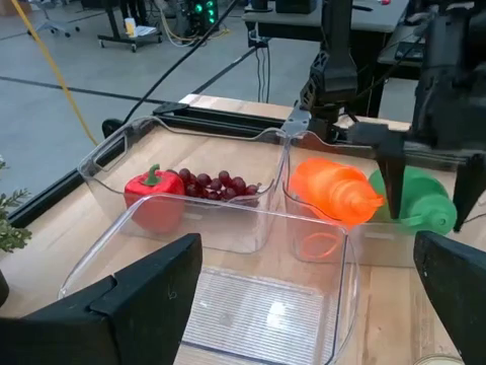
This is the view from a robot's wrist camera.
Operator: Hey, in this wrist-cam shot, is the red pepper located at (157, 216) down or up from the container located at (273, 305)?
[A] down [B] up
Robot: [B]
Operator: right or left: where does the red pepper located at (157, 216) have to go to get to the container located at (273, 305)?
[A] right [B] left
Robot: [A]
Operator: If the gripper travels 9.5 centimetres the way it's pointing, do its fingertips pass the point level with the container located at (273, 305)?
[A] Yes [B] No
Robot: [B]
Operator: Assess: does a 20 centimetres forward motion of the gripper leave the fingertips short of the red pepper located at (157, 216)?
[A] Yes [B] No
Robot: [A]
